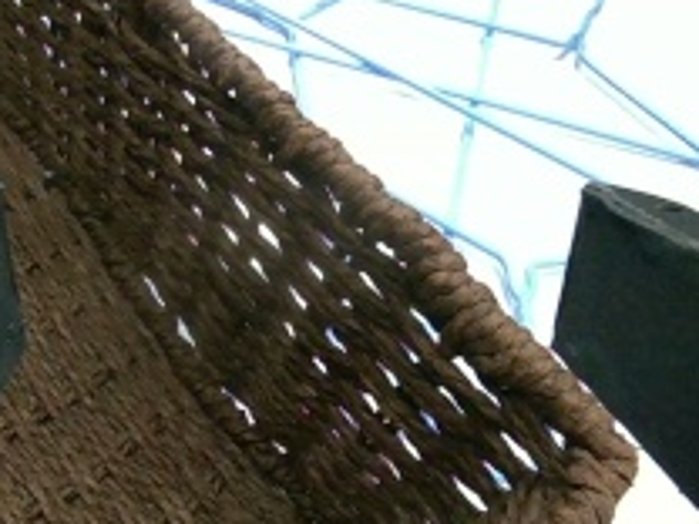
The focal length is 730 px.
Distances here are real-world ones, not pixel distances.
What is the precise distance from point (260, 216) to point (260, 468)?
0.09 m

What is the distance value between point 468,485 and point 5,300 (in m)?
0.11

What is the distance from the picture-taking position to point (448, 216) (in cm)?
32.8

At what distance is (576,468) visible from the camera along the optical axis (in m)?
0.13

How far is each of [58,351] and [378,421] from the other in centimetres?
11.5

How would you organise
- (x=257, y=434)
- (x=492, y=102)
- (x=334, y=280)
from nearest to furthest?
(x=334, y=280) → (x=257, y=434) → (x=492, y=102)

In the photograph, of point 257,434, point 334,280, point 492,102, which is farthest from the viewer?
point 492,102

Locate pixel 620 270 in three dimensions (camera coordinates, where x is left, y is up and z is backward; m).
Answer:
(-0.033, -0.001, -0.096)

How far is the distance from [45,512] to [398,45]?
293 millimetres

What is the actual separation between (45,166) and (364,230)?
0.17 m

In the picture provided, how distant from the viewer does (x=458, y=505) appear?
0.17m

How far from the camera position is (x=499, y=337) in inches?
5.38

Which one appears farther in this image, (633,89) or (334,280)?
(633,89)

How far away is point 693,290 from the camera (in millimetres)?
84

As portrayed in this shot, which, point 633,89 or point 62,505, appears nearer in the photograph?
point 62,505

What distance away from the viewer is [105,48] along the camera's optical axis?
0.635 ft

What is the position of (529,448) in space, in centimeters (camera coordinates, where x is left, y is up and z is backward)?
(-3.3, -3.5, -14.1)

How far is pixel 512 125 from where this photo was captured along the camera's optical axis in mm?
383

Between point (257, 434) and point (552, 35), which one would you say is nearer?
point (257, 434)

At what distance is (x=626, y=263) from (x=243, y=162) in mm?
100

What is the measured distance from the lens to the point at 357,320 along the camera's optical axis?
0.17 meters

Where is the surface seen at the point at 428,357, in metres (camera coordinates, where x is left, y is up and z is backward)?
(-0.015, -0.020, -0.152)

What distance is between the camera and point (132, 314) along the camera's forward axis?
0.24m
